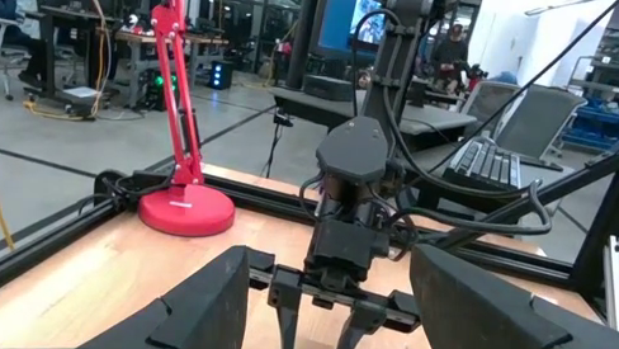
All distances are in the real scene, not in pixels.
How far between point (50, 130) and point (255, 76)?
2.884 metres

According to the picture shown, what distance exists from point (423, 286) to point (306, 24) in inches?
45.14

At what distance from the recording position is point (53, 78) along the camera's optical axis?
3.933 metres

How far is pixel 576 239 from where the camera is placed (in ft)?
10.280

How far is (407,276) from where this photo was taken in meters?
0.603

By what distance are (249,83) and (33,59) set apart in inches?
102.46

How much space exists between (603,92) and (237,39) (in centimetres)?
449.2

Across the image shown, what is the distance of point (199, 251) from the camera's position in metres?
0.552

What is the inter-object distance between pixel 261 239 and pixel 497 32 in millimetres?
5464

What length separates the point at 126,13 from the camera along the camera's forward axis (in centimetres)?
446.1

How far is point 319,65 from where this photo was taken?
1180 millimetres

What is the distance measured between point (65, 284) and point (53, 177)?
2572 mm

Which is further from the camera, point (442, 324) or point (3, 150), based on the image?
point (3, 150)

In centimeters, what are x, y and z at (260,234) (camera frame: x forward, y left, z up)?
(63.7, 7.7, -9.3)

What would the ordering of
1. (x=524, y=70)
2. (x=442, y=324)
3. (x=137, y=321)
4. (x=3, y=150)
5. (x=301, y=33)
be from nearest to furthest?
1. (x=137, y=321)
2. (x=442, y=324)
3. (x=301, y=33)
4. (x=3, y=150)
5. (x=524, y=70)

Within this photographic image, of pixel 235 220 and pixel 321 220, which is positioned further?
pixel 235 220

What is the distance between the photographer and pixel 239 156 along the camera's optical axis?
138.94 inches

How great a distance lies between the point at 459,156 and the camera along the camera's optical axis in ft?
3.260

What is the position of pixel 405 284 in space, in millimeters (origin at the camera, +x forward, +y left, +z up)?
(578, -133, -155)

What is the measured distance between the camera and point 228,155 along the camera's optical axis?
3515 millimetres

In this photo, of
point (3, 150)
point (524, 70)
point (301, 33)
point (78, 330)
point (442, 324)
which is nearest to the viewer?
point (442, 324)

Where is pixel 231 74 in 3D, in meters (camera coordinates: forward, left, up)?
(5.679, 1.085, 1.382)

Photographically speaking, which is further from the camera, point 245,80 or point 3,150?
point 245,80
